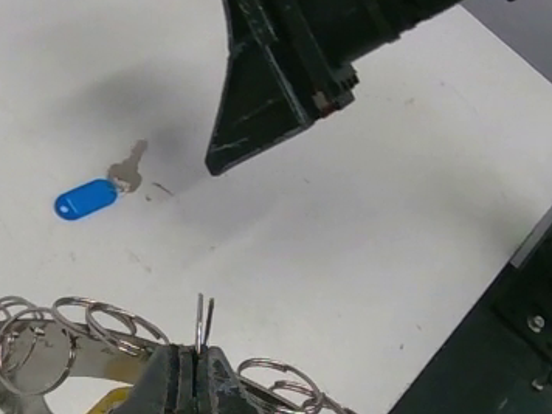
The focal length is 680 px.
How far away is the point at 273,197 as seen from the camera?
551 millimetres

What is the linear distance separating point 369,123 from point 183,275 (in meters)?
0.253

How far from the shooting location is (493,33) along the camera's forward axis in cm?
85.8

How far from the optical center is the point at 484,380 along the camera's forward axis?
526 millimetres

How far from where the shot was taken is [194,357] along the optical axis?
13.1 centimetres

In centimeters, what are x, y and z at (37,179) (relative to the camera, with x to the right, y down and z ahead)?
(-17.5, -2.1, 48.2)

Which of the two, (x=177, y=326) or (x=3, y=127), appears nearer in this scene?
(x=177, y=326)

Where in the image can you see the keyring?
(55, 341)

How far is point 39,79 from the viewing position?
53.4 centimetres

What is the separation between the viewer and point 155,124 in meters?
0.556

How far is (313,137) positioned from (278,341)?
0.206 meters

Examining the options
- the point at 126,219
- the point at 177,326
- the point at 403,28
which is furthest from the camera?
the point at 126,219

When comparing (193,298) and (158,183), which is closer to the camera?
(193,298)

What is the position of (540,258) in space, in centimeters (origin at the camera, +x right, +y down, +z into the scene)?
(22.6, 4.6, 60.6)

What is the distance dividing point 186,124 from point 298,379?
0.233 meters

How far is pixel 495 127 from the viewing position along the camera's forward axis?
713mm

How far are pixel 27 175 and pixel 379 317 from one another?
0.284m

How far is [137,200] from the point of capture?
50.5 cm
